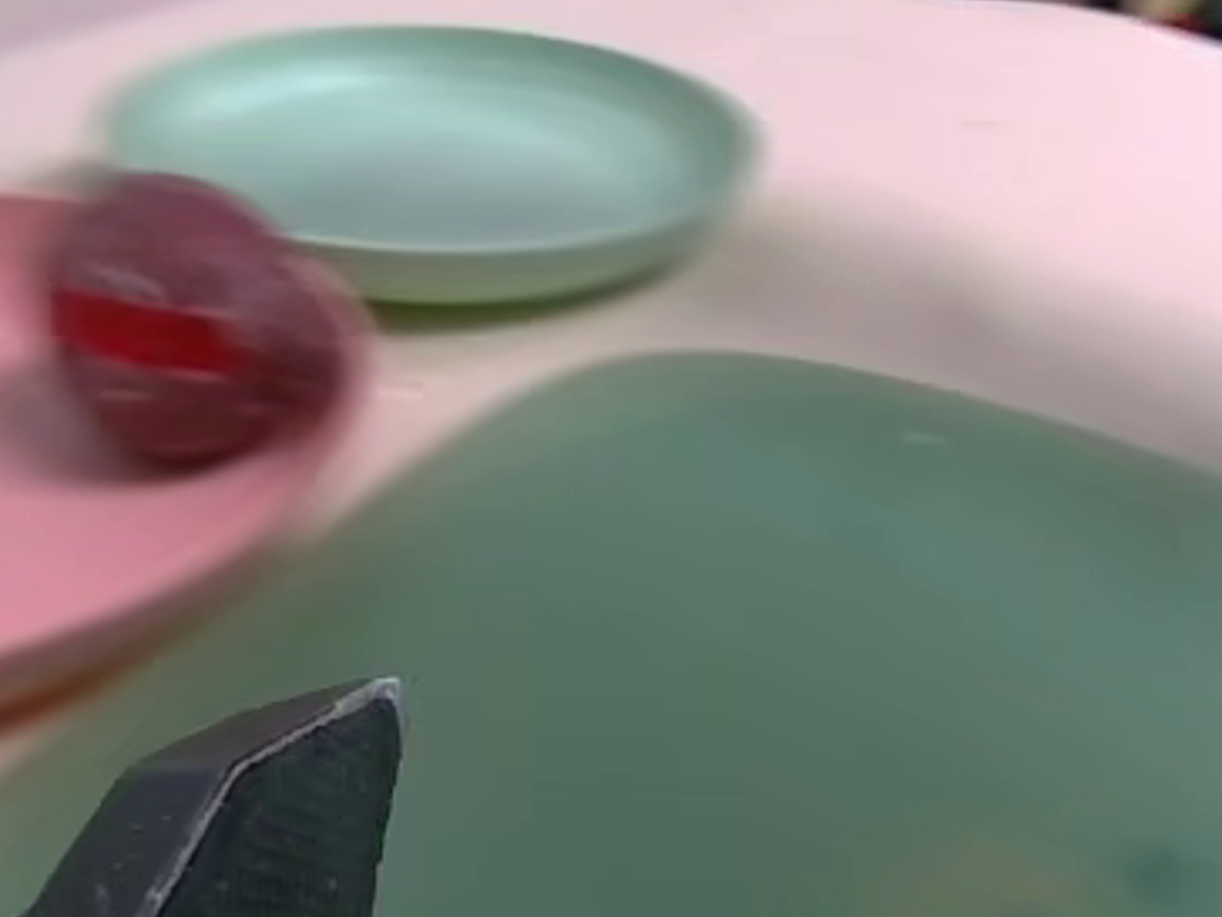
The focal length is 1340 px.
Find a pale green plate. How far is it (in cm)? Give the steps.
Location: (458, 166)
Opposite edges: (122, 166), (750, 166)
Apparent size = 750 − 122 = 628 px
True size ≈ 18.1 cm
Distance from the camera = focal length × true size ÷ apparent size = 1340 × 18.1 ÷ 628 = 38.6 cm
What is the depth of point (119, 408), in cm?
26.1
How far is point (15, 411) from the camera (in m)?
0.287
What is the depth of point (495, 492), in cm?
28.2
